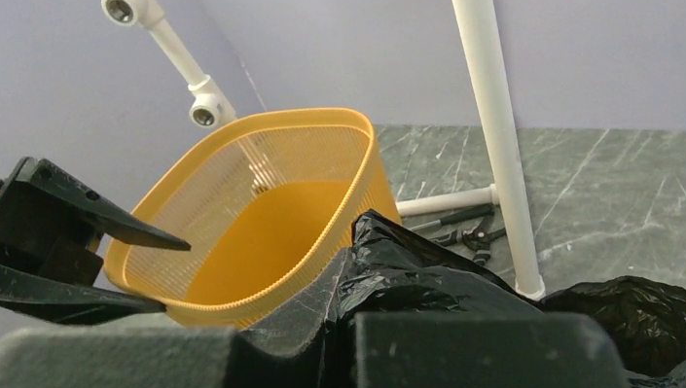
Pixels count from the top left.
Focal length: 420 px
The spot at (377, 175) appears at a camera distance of 37.5 centimetres.
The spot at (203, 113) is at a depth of 57.6 centimetres.
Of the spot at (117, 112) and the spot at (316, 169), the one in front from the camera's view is the spot at (316, 169).
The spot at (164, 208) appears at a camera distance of 47.0 centimetres.
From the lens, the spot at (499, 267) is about 57.1 centimetres away.
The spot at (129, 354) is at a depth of 3.3 centimetres.
